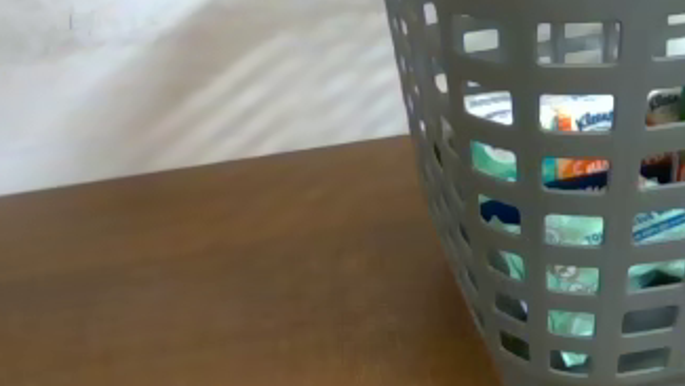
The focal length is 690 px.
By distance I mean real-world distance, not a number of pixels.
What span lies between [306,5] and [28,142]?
0.269 metres

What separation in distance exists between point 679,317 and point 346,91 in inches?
16.00

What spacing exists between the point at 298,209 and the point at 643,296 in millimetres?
321

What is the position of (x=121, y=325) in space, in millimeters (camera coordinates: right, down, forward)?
(-134, 82, 426)

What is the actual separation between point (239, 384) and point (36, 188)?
0.363 m

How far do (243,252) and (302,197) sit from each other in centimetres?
8.2

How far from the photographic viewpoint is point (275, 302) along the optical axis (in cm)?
42.6

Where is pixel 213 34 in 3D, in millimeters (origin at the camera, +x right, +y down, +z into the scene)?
(-105, -131, 586)

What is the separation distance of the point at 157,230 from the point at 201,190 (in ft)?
0.221

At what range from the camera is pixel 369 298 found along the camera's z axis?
417mm

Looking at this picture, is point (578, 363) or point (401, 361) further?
point (401, 361)

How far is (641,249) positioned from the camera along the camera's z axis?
0.235 m

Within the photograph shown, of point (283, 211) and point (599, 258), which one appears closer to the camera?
point (599, 258)

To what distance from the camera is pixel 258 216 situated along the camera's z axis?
1.738 feet

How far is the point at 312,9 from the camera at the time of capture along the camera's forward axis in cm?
58.3

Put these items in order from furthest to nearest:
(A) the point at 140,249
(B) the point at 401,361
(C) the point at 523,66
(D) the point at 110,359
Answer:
(A) the point at 140,249 > (D) the point at 110,359 > (B) the point at 401,361 > (C) the point at 523,66

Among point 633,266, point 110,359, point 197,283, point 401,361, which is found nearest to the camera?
point 633,266

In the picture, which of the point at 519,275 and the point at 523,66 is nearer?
the point at 523,66

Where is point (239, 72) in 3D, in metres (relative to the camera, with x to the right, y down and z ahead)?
(-0.087, -0.102, 0.602)

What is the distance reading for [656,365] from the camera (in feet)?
0.912

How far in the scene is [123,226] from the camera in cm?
54.5

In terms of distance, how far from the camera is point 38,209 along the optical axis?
1.947ft

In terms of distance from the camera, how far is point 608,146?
0.212m
